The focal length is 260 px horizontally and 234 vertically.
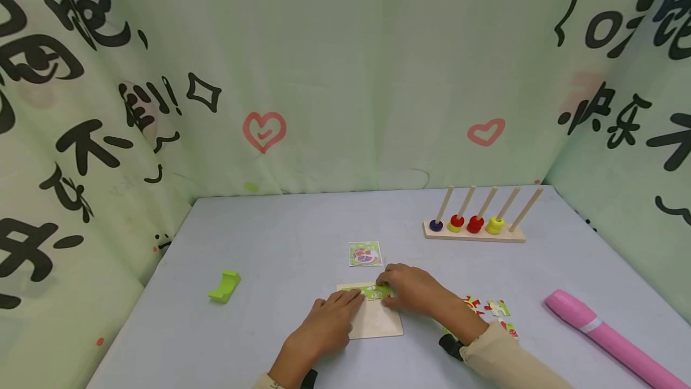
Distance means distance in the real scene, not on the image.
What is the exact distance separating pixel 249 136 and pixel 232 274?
0.332 metres

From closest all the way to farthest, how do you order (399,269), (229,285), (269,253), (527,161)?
(399,269)
(229,285)
(269,253)
(527,161)

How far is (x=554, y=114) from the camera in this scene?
0.599 meters

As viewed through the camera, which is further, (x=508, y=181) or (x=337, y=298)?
(x=508, y=181)

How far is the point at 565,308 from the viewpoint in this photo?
45.0cm

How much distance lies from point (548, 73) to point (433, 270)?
0.512 meters

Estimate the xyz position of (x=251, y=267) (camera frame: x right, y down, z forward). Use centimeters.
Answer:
(-18.0, 17.3, 55.9)

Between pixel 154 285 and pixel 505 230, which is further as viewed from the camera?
pixel 505 230

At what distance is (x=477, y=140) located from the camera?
64.2 cm

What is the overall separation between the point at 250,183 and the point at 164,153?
8.25 inches

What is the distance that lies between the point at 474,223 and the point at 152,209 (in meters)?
0.731

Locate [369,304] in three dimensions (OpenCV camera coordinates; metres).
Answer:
(0.062, 0.232, 0.501)

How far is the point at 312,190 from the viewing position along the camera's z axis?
754 mm

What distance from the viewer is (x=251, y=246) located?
59.9 centimetres

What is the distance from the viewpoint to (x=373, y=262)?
1.865ft

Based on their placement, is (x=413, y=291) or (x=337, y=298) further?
(x=337, y=298)

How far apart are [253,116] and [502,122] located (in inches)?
22.37

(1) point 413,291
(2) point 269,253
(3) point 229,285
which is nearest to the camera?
(1) point 413,291

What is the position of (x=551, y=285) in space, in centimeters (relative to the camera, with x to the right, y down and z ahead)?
(40.8, 19.2, 49.9)

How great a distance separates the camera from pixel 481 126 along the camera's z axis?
0.618m

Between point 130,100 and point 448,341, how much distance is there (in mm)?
766

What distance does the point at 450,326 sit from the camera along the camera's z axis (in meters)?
0.372

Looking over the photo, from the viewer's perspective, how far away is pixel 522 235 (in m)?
0.584
